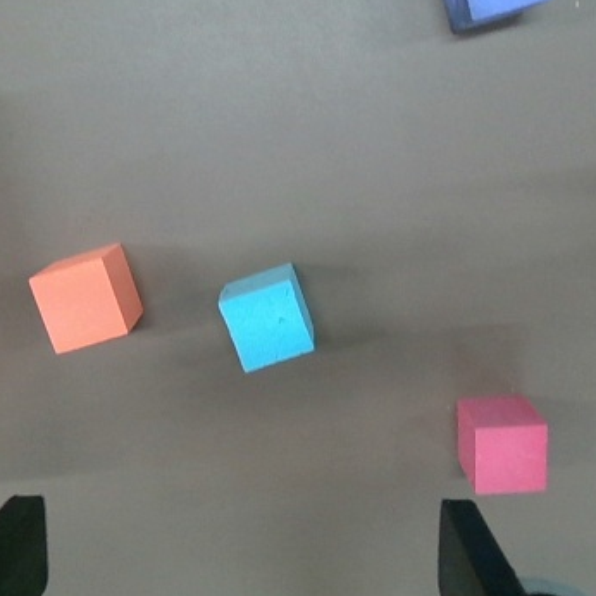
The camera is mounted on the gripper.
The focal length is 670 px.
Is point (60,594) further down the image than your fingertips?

Yes.

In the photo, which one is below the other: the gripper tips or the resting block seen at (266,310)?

The gripper tips appear below the resting block seen at (266,310) in the photo.

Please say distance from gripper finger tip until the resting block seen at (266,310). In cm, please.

That's about 34.1 cm.

